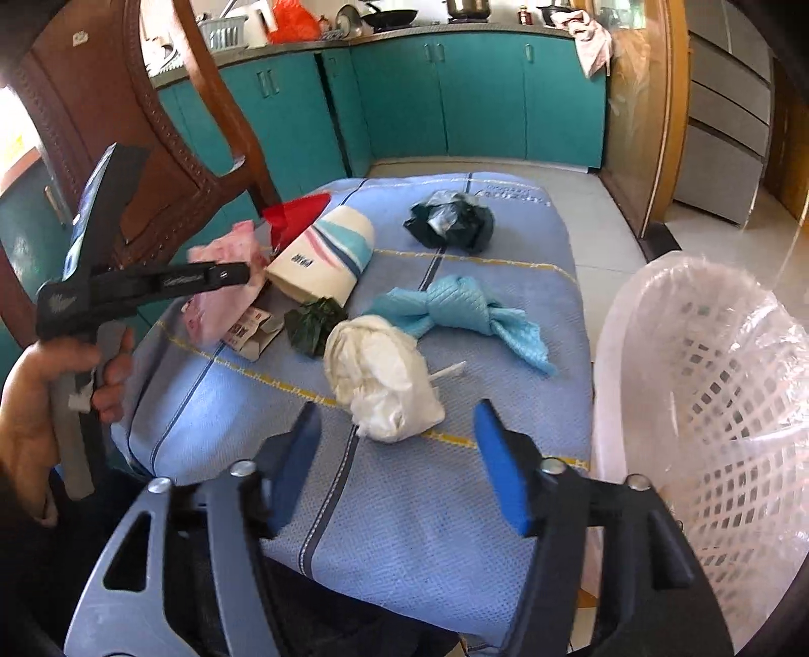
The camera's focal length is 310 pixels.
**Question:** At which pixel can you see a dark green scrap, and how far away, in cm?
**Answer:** (311,324), 21.5 cm

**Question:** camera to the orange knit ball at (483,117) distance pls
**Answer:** no orange knit ball visible

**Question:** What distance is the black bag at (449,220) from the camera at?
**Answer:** 24.7 cm

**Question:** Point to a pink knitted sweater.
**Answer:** not in this picture

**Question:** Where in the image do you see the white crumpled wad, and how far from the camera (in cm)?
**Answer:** (379,377), 15.1 cm

